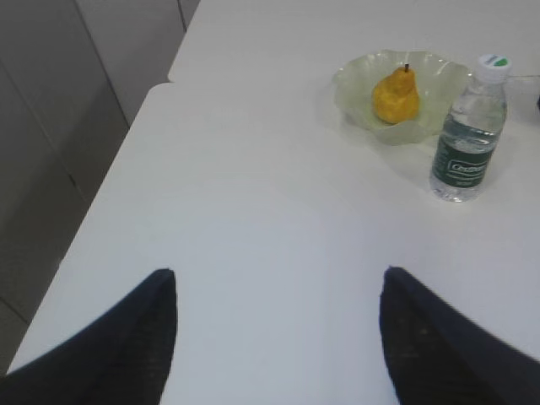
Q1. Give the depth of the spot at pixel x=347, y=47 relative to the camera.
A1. Depth: 82.4 cm.

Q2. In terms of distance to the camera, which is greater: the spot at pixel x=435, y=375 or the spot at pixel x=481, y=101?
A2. The spot at pixel x=481, y=101.

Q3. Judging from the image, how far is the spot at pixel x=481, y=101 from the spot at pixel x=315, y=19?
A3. Somewhere around 58.0 cm.

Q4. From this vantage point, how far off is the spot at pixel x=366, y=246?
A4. Roughly 47.9 cm.

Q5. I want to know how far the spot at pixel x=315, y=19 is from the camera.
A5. It's 92.2 cm away.

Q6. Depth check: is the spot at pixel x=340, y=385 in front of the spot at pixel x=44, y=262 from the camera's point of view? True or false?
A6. True

